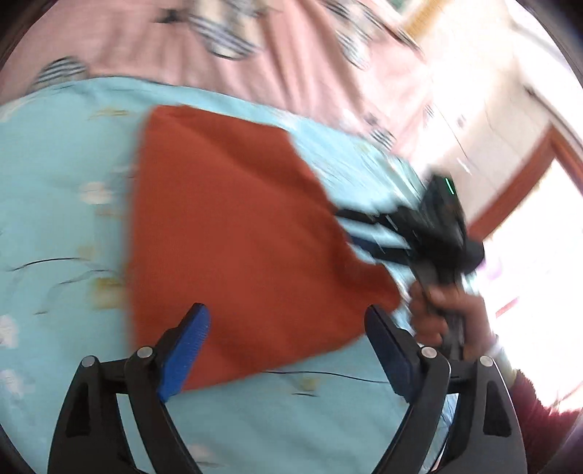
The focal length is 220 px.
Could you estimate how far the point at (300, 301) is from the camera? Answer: 20.5 cm.
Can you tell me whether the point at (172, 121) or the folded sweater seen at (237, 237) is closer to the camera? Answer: The folded sweater seen at (237, 237).
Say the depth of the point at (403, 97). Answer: 55.1 cm.
